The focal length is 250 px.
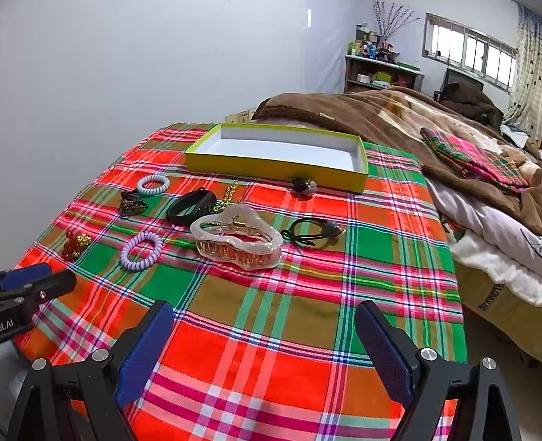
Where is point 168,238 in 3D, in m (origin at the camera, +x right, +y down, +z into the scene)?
(-0.116, 0.020, 0.259)

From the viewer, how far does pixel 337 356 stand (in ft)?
0.535

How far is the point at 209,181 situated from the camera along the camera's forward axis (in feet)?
1.146

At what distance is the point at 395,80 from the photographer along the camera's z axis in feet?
6.062

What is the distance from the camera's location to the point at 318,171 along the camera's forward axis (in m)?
0.324

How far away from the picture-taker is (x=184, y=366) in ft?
0.499

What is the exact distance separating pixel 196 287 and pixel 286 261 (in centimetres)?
9.0

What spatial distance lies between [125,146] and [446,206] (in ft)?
3.702

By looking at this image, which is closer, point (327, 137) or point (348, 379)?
point (348, 379)

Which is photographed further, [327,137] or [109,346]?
[327,137]

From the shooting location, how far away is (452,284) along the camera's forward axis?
20.6 cm

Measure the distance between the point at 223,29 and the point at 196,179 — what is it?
3.560 feet

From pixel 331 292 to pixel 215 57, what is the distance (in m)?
1.231

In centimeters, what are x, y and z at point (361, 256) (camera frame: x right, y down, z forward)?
(9.5, 3.7, 24.3)

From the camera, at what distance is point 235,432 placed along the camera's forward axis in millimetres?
117

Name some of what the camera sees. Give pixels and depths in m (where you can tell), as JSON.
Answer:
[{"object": "black band", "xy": [190, 207]}, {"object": "small dark clip", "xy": [304, 185], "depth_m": 0.317}, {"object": "red bead bracelet", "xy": [75, 243]}, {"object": "empty yellow box", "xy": [276, 165], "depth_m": 0.334}, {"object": "brown blanket", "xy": [403, 121], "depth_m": 0.725}, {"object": "dark hair clip", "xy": [133, 204], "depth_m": 0.295}]

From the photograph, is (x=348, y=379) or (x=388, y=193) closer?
(x=348, y=379)

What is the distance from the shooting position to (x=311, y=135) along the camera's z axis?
0.441 m
